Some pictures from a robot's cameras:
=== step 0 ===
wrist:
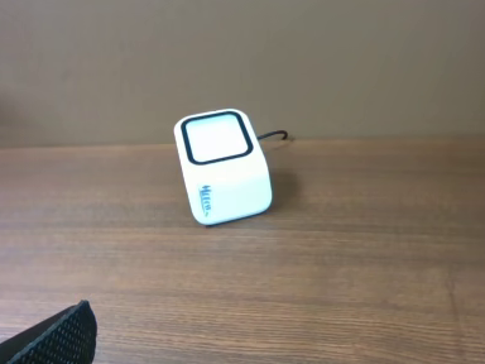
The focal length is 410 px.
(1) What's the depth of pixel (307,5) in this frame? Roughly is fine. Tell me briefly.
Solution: 52 cm.
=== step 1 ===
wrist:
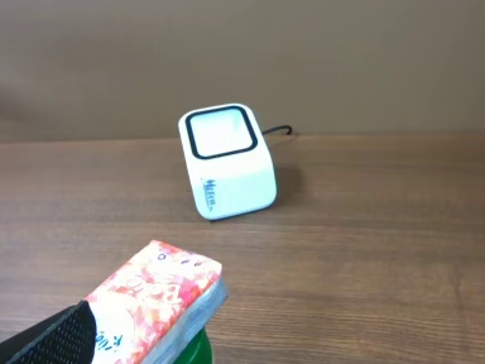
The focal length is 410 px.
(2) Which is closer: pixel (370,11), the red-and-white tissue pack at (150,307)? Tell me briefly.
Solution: The red-and-white tissue pack at (150,307).
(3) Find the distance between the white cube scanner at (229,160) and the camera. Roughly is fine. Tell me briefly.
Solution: Estimated at 43 cm.
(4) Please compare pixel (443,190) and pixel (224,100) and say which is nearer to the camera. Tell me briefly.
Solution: Pixel (443,190), it seems.
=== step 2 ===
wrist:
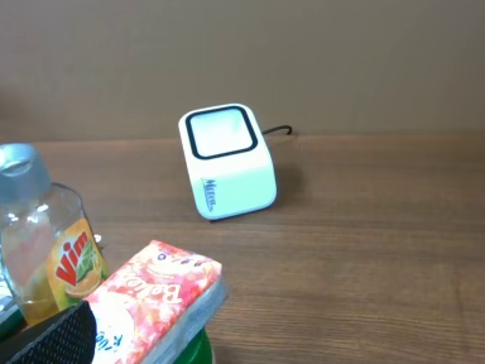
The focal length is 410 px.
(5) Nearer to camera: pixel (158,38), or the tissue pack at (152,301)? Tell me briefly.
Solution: That's the tissue pack at (152,301).
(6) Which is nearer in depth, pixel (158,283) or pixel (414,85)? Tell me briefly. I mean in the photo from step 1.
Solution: It's pixel (158,283).
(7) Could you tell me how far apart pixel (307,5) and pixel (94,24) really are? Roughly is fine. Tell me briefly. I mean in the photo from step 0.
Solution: approx 31 cm
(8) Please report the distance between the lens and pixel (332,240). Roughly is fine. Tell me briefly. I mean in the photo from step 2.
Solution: 39 cm, roughly.
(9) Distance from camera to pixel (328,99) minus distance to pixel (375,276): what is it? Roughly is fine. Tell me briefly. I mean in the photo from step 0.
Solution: It's 24 cm deeper.
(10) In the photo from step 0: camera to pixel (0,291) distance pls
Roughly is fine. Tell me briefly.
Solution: Depth: 41 cm.
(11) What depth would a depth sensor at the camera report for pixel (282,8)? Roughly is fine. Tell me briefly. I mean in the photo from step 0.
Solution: The camera is 53 cm from pixel (282,8).
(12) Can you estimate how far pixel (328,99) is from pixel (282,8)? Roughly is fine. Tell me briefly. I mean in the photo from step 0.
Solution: My estimate is 14 cm.
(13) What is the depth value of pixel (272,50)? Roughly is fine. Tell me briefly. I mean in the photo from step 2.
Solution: Roughly 57 cm from the viewpoint.
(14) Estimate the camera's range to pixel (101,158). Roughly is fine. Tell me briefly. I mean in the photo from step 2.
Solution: Maybe 65 cm.
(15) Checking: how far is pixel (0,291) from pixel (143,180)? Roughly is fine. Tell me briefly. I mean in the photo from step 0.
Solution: I'd say 21 cm.
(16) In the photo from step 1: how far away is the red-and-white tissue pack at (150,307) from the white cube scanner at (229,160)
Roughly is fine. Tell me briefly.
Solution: Somewhere around 26 cm.
